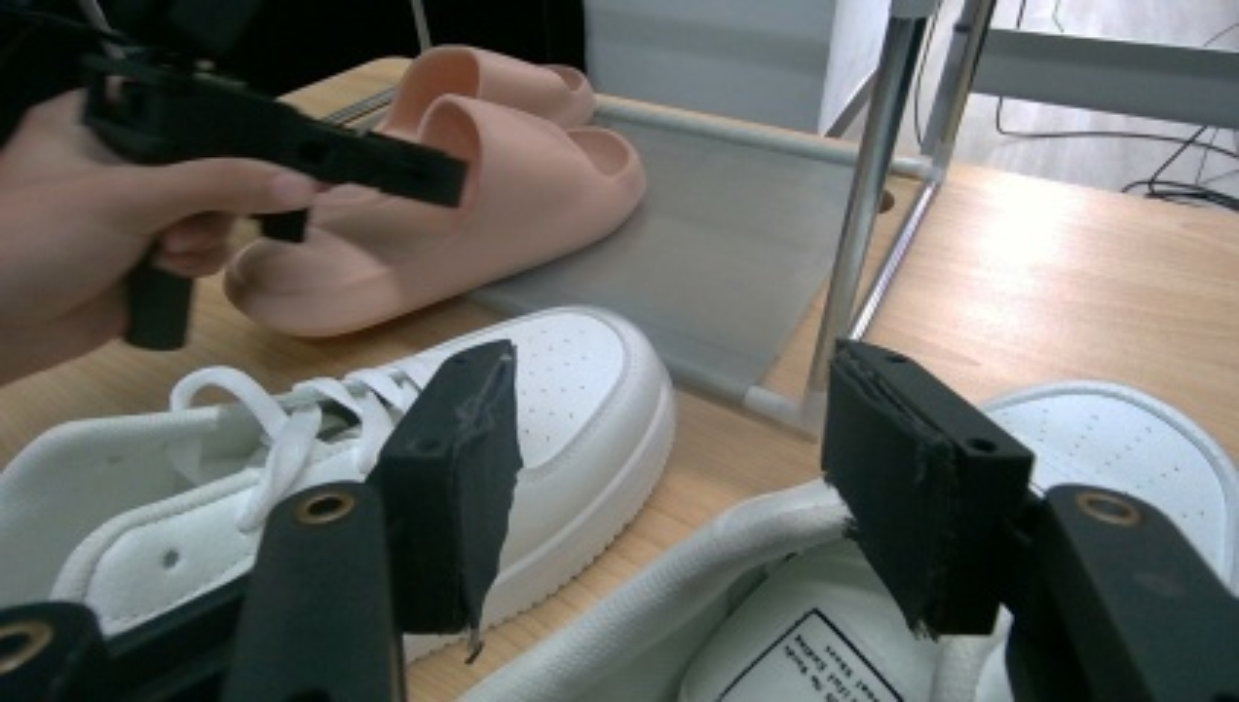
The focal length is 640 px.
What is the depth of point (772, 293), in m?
0.343
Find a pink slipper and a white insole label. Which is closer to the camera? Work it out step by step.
Pink slipper: pixel (393, 255), depth ≈ 31.9 cm
White insole label: pixel (810, 665), depth ≈ 14.5 cm
Compare the depths: 14.5 < 31.9
Closer to the camera: white insole label
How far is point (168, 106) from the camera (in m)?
0.213
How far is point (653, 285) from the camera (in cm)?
35.4
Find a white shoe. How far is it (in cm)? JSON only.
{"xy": [130, 527], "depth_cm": 13.0}
